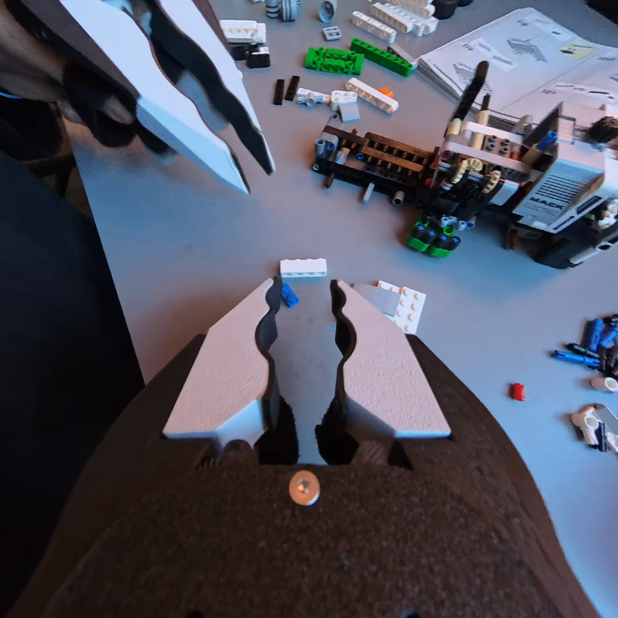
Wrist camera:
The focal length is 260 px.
Operator: Out of pixel (x=546, y=96) and the white brick seen at (x=303, y=267), which one is the farther away?
Robot: pixel (x=546, y=96)
Operator: How much distance separates the camera from pixel (x=315, y=73)?
Robot: around 0.260 meters
Operator: In this picture, how far from the camera is the tabletop seen at (x=187, y=240)?
Robot: around 0.195 meters
Operator: Estimate the distance from the camera to pixel (x=545, y=250).
Robot: around 0.186 meters
Operator: How far does the camera sit from pixel (x=443, y=593)?
Robot: around 0.038 meters
Operator: How far back from the lens is pixel (x=127, y=88)?
Robot: around 0.121 meters
